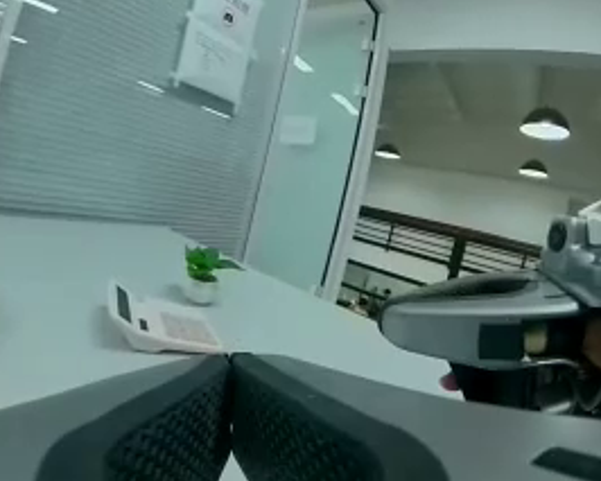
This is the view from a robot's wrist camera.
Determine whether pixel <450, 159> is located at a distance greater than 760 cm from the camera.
Nope.
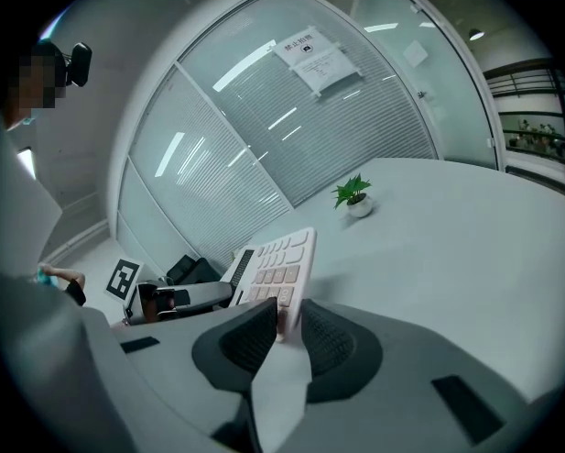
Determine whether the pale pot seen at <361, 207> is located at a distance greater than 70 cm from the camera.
Nope.
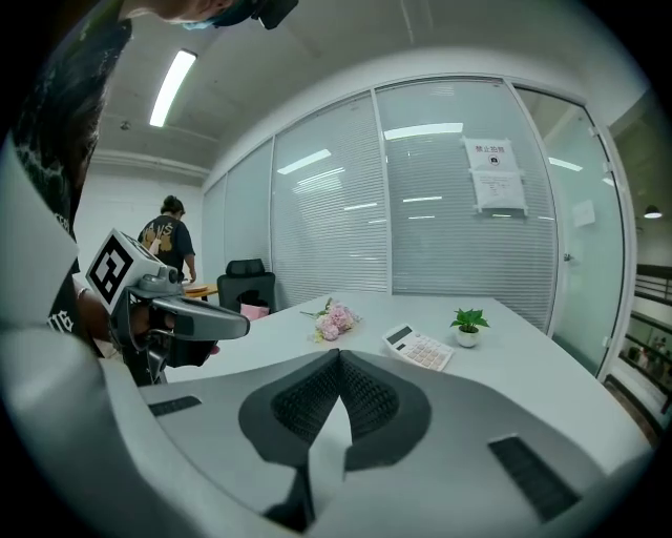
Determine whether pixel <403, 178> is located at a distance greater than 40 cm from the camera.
Yep.
